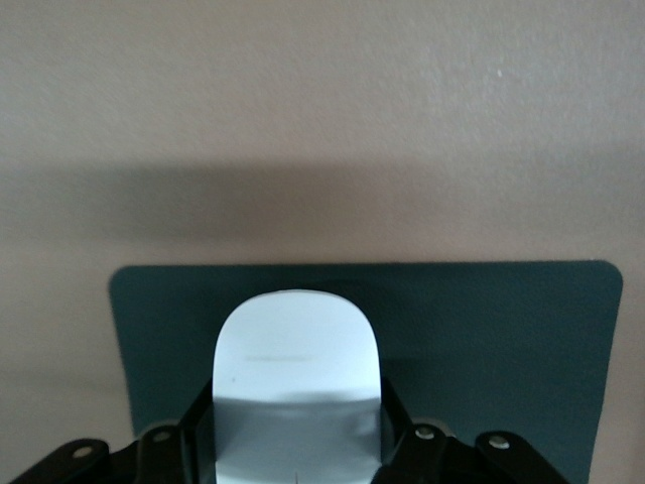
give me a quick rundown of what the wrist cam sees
A white computer mouse is between the black gripper fingers at the bottom of the view. Behind it is a dark green-blue mat with rounded corners on a plain beige surface. A soft shadow runs across the surface beyond the mat.
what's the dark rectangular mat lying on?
a plain beige surface
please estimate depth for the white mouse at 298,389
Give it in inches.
5.1 inches
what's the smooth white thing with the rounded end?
It looks like a computer mouse.
